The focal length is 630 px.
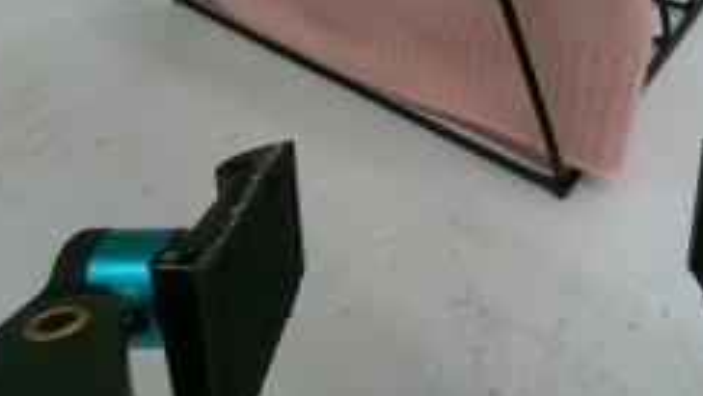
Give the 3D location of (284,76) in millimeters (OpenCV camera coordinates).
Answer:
(-25, -47, 243)

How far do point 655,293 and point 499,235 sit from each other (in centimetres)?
4.7

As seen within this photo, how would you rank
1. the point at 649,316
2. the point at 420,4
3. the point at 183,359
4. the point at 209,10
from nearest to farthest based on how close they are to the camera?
the point at 183,359 < the point at 649,316 < the point at 420,4 < the point at 209,10

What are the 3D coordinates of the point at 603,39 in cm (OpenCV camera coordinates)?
(6.5, -4.1, 15.3)

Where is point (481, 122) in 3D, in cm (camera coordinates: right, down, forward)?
(4.4, -2.5, 20.6)

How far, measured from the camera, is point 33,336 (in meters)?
0.066

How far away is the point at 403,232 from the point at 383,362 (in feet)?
0.137

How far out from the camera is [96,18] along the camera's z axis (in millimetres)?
277

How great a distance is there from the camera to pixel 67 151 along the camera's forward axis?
8.88 inches

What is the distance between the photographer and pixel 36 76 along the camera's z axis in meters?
0.254

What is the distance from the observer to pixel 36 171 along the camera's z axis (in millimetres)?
221

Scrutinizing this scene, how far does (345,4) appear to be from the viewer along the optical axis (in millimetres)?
213

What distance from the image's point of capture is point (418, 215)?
0.195 m

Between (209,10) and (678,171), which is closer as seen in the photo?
(678,171)

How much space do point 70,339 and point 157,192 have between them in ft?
0.492

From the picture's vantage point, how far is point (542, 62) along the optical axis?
0.565ft

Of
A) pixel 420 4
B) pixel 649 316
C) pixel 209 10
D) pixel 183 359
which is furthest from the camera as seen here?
pixel 209 10

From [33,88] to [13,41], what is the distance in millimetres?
35

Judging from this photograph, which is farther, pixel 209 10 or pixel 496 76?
pixel 209 10

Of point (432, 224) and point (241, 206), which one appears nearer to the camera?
point (241, 206)

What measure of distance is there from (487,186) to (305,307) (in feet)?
0.227

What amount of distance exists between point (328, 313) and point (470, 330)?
0.039 meters

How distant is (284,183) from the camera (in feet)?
0.318
